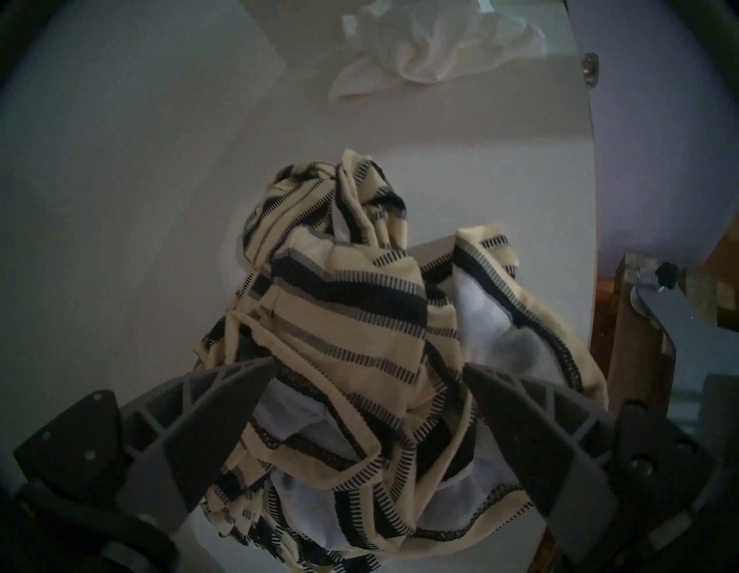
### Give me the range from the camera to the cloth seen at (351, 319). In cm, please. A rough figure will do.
Relative to the camera, the cloth seen at (351, 319) sits at a depth of 12 centimeters.

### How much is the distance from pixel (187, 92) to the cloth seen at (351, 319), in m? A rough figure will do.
The real-world distance between pixel (187, 92) and the cloth seen at (351, 319) is approximately 0.49 meters.

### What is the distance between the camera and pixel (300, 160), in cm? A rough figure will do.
The range from the camera to pixel (300, 160) is 31 centimeters.

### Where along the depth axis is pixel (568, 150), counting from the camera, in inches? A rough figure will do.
The camera is separated from pixel (568, 150) by 7 inches.

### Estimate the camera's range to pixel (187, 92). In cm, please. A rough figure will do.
The camera sees pixel (187, 92) at a depth of 38 centimeters.

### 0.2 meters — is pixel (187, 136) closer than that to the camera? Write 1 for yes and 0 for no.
0

